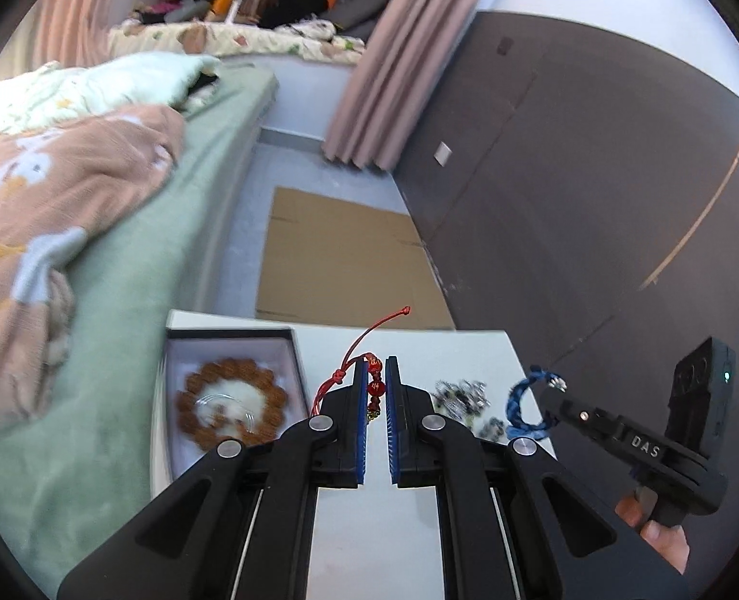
Q1. Give the depth of the point at (241, 235) relative to the camera. In centimeters, please. Number only.
A1. 96.5

Q2. Give the depth of the point at (288, 381) relative to the camera. In centimeters, please. Number only.
A2. 23.4

Q3. Give the depth of the point at (417, 221) relative to the camera. In centimeters, please. Number only.
A3. 140.5

Q4. Give the depth of the point at (470, 110) relative to the camera. In centimeters, please. Number only.
A4. 104.6

Q5. Give the depth of the point at (336, 190) relative to the camera. In centimeters, please. Number only.
A5. 137.1

Q6. Give the depth of the point at (535, 403) relative to the camera. In centimeters, please. Number only.
A6. 35.1

Q7. distance camera the point at (239, 92)
In centimeters, please. Number only.
A7. 72.3

